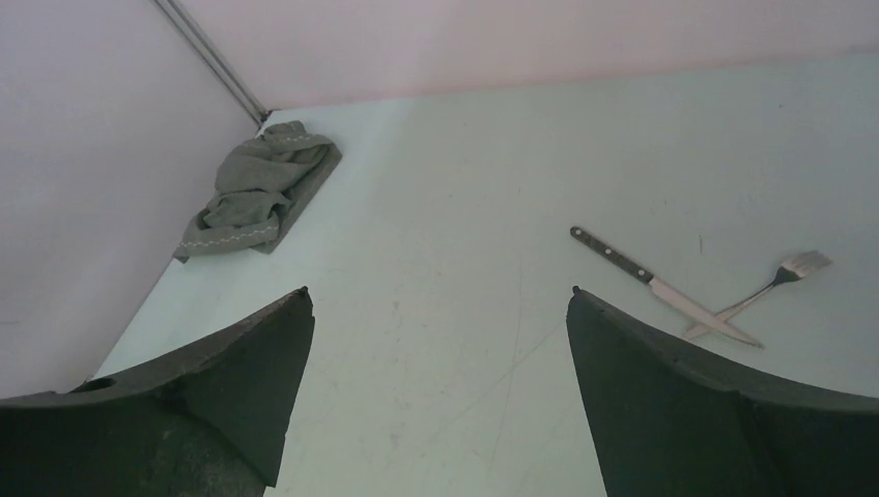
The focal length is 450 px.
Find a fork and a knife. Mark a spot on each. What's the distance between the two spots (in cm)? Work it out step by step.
Fork: pixel (797, 266), depth ≈ 44.5 cm
Knife: pixel (670, 295), depth ≈ 47.6 cm
Gap in the image plane ≈ 11.8 cm
Depth gap = 47.6 - 44.5 = 3.1 cm
Straight-line distance = sqrt(gap in the image plane^2 + depth gap^2) = sqrt(11.8^2 + 3.1^2) = 12.2 cm
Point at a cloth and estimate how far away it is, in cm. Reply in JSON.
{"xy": [276, 168], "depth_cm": 79.7}
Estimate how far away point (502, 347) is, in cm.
51.2
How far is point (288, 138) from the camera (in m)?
0.821
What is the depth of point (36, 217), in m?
0.702
